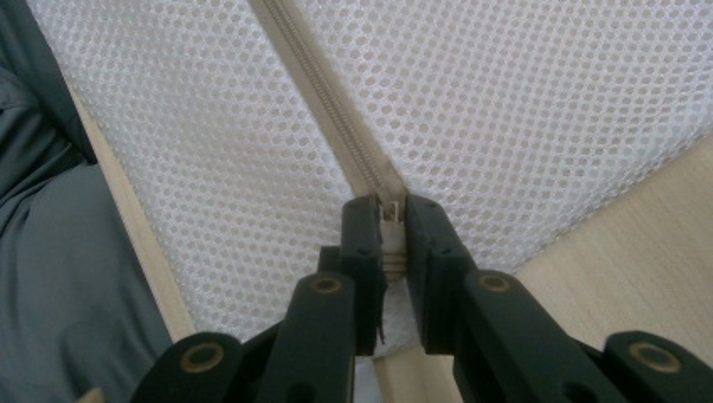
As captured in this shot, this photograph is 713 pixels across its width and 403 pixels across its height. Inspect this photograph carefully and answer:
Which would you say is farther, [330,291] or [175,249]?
[175,249]

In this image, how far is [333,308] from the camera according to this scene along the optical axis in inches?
2.50

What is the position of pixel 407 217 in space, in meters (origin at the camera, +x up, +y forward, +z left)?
(-0.004, 0.098, -0.014)

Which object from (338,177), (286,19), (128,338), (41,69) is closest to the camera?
(338,177)

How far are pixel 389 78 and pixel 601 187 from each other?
87 mm

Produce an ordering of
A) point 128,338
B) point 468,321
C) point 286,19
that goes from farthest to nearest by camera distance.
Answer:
point 128,338, point 286,19, point 468,321

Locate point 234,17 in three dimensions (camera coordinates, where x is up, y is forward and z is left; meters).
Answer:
(0.071, 0.140, 0.046)

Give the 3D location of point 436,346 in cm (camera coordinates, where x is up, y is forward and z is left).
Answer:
(-3.1, 7.9, -1.8)

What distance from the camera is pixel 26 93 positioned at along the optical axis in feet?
0.80

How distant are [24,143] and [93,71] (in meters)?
0.14

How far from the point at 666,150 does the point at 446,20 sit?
94 mm

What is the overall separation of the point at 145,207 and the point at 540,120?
156mm

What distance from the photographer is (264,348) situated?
0.207 feet

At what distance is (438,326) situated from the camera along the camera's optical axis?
0.256 ft

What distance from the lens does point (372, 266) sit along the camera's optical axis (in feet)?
0.25

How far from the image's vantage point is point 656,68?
0.445ft

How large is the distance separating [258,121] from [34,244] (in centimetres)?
15.7

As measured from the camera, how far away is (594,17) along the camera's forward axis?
14.1cm

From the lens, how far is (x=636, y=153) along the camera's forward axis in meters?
0.13

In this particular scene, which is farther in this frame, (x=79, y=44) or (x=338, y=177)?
(x=79, y=44)

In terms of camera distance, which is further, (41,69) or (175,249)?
(41,69)

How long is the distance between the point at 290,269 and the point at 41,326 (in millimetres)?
156

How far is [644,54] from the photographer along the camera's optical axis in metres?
0.14
